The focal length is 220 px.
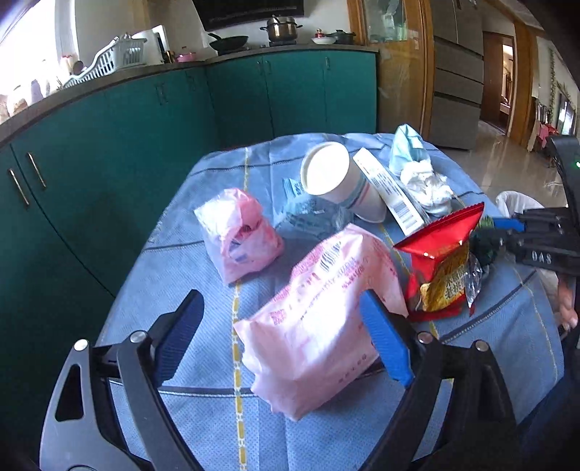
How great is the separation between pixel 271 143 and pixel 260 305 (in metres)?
0.32

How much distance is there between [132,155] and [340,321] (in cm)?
79.7

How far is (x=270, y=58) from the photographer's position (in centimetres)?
120.2

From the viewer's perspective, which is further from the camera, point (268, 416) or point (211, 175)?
point (211, 175)

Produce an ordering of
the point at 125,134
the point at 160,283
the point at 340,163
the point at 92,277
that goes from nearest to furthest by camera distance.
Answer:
the point at 340,163
the point at 160,283
the point at 92,277
the point at 125,134

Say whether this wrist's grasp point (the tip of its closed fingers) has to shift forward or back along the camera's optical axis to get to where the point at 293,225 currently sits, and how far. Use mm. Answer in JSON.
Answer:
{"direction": "forward", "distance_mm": 88}

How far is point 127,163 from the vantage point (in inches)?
22.86

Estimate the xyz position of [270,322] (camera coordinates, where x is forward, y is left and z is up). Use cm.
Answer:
(12.1, 0.6, -5.2)

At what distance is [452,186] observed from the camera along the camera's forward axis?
10.51 inches

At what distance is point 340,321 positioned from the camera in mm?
108

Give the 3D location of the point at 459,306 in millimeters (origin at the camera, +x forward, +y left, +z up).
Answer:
(142, -158, -65)

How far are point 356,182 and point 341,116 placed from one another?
1637 millimetres

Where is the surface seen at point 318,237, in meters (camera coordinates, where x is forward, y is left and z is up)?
(0.223, -0.037, -0.004)

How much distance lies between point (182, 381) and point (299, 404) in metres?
0.10

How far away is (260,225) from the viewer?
176mm

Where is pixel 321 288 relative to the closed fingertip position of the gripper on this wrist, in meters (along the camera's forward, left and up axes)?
(-0.007, -0.023, 0.003)

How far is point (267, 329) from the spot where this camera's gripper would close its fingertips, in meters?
0.03

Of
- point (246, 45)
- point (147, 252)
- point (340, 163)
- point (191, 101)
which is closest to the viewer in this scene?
point (340, 163)

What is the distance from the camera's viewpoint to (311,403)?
0.10m

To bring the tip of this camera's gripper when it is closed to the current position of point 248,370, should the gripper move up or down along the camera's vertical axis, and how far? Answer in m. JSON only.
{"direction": "down", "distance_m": 0.065}

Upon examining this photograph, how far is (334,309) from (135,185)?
762 mm

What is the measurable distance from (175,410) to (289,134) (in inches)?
69.43

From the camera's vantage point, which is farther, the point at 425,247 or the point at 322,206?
the point at 322,206

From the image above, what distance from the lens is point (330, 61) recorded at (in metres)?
1.21

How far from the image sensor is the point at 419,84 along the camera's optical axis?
84.9 cm

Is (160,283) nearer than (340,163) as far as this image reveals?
No

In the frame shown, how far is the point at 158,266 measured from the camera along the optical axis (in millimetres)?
225
